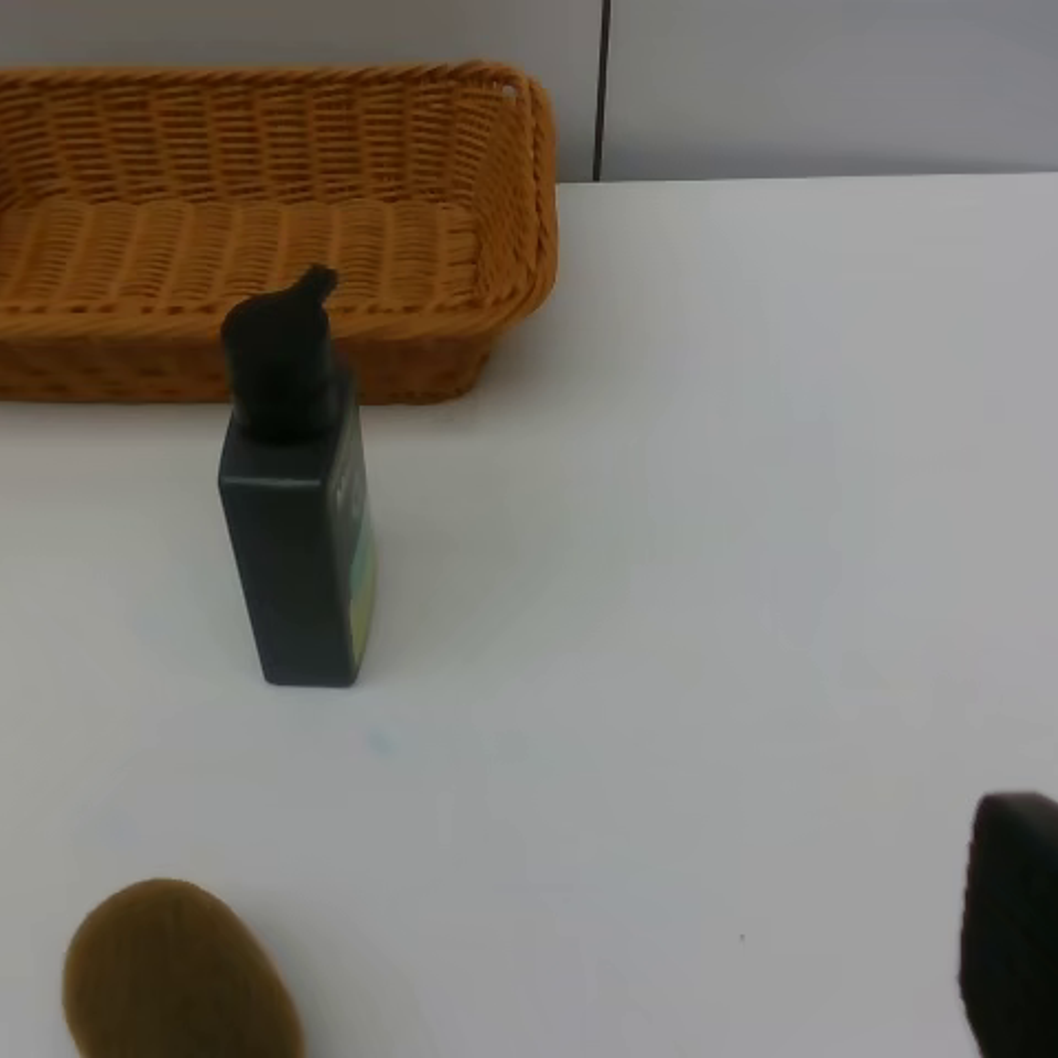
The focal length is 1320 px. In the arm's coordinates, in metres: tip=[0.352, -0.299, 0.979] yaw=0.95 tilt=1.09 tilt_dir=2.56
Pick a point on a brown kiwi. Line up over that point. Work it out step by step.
Brown kiwi: pixel (181, 970)
Where the gripper would land: below the picture
Offset right in the picture ≈ -0.084 m
Offset up in the picture ≈ 0.088 m
Picture right, in the arm's axes = (cos(yaw), sin(yaw)) = (cos(0.95), sin(0.95)) = (0.582, 0.813)
Picture up, in the arm's axes = (-sin(yaw), cos(yaw)) = (-0.813, 0.582)
Move = offset right × picture right + offset up × picture up = -0.084 × (0.582, 0.813) + 0.088 × (-0.813, 0.582) = (-0.120, -0.017) m
Target = tip + move = (0.352, -0.299) + (-0.120, -0.017) = (0.232, -0.316) m
Distance to move = √((-0.120)² + (-0.017)²) = 0.121 m
Already lined up (within 0.02 m)? 0.121 ≥ 0.02, so no
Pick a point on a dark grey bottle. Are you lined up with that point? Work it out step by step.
Dark grey bottle: pixel (298, 512)
Where the gripper would land: below the picture
Offset right in the picture ≈ -0.050 m
Offset up in the picture ≈ 0.201 m
Picture right, in the arm's axes = (cos(yaw), sin(yaw)) = (cos(0.95), sin(0.95)) = (0.582, 0.813)
Picture up, in the arm's axes = (-sin(yaw), cos(yaw)) = (-0.813, 0.582)
Move = offset right × picture right + offset up × picture up = -0.050 × (0.582, 0.813) + 0.201 × (-0.813, 0.582) = (-0.193, 0.076) m
Target = tip + move = (0.352, -0.299) + (-0.193, 0.076) = (0.159, -0.223) m
Distance to move = √((-0.193)² + 0.076²) = 0.207 m
Lined up (within 0.02 m)? 0.207 ≥ 0.02, so no
